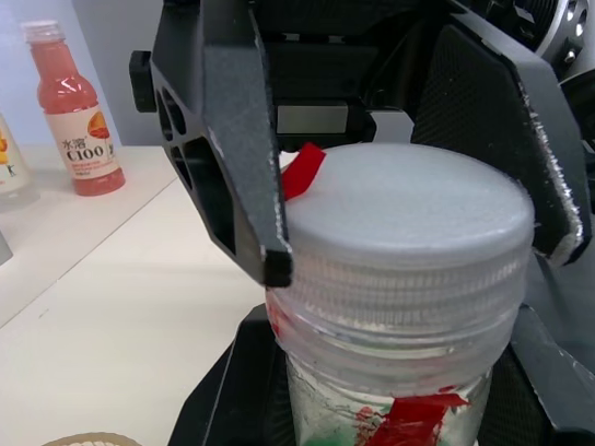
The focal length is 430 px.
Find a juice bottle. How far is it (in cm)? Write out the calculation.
Position in the image: (68, 98)
Edge pixels: (46, 116), (96, 95)
Size in the image = √((96 - 46)² + (116 - 95)²) = 54 px
Real size ≈ 6.1 cm
Depth = focal length · real size / size in the image = 430 · 6.1 / 54 = 48.6 cm
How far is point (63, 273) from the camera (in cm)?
39.7
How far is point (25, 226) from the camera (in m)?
0.474
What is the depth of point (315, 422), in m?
0.064
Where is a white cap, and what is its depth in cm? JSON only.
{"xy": [42, 30], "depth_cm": 46.1}
